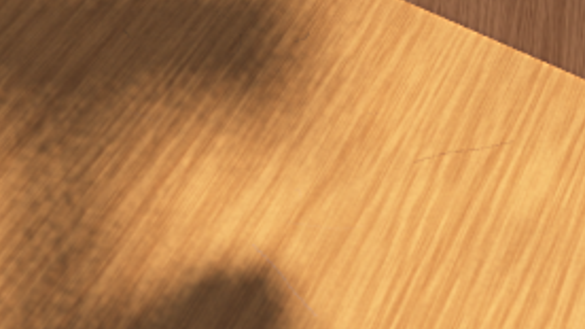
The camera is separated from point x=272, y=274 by 18.3 cm.
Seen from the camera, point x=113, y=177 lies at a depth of 19.0 cm.
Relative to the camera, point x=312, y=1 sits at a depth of 22.1 cm.
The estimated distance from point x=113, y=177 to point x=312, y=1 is 5.9 cm.
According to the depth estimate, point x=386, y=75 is 21.2 cm from the camera.
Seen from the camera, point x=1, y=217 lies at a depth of 18.3 cm.
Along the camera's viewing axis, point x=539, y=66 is 21.9 cm out.
